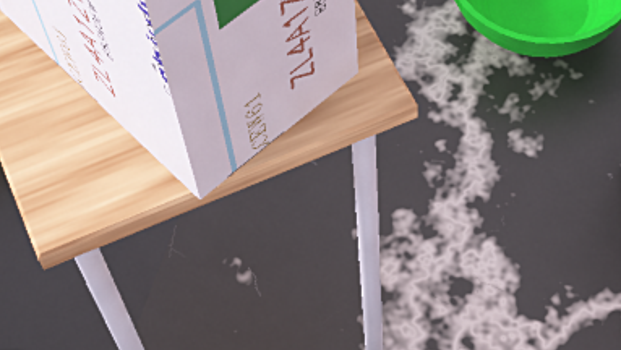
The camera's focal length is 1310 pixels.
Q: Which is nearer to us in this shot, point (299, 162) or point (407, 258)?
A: point (299, 162)
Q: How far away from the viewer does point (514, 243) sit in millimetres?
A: about 566 mm
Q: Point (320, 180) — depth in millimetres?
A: about 588 mm
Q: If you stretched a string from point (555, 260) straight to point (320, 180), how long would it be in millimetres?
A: about 110 mm
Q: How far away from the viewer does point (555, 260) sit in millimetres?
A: about 561 mm
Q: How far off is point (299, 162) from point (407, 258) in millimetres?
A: about 208 mm
